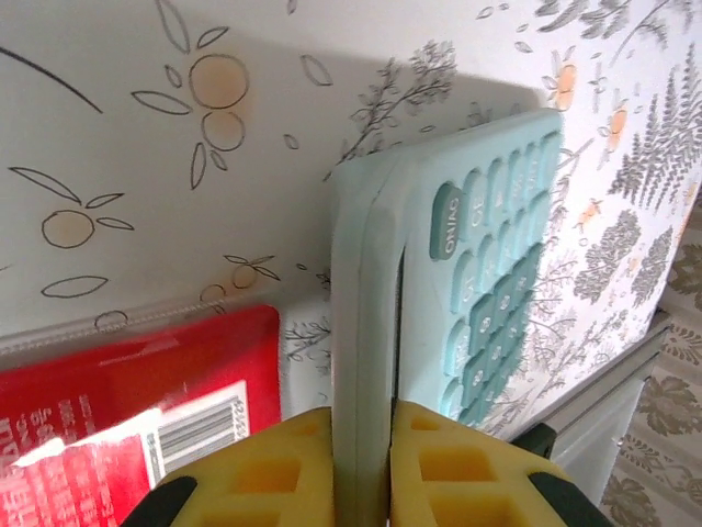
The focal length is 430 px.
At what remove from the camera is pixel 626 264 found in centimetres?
27.9

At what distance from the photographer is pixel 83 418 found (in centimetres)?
9.1

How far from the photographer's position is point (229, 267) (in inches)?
4.20

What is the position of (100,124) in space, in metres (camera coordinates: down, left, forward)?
(-0.026, 0.048, 0.080)

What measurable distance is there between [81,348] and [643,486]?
0.56 metres

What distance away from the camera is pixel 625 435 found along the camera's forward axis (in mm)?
436

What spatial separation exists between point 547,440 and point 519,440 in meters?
0.03

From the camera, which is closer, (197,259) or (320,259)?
(197,259)

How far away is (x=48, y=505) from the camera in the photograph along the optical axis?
0.298 feet

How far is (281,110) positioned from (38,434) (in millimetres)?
86

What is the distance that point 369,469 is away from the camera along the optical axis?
7.0 centimetres

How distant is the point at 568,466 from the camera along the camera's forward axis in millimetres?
348

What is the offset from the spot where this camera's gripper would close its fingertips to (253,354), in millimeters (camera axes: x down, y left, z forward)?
(-11, 28, 22)

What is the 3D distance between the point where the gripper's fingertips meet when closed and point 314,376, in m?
0.05

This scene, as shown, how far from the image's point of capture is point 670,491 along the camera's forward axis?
16.89 inches

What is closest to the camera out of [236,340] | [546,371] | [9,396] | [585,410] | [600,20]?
[9,396]

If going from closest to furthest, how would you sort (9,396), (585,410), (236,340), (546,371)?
(9,396)
(236,340)
(546,371)
(585,410)

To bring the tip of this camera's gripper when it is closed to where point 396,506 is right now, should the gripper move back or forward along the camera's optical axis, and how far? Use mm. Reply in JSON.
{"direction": "back", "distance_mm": 35}

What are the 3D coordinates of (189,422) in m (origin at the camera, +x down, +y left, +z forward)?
(0.041, 0.042, 0.109)

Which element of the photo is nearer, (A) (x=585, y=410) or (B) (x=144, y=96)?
(B) (x=144, y=96)

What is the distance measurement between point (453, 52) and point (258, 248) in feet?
0.27

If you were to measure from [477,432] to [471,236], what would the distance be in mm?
48

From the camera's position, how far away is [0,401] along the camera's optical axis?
0.264 feet

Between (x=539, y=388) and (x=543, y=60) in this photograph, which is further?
(x=539, y=388)

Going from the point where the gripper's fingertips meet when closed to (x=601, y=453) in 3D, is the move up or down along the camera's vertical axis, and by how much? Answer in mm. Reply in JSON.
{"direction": "down", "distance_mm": 147}

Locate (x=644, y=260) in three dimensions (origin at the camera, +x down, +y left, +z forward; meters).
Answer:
(-0.002, -0.205, 0.299)

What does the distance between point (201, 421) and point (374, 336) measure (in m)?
0.07
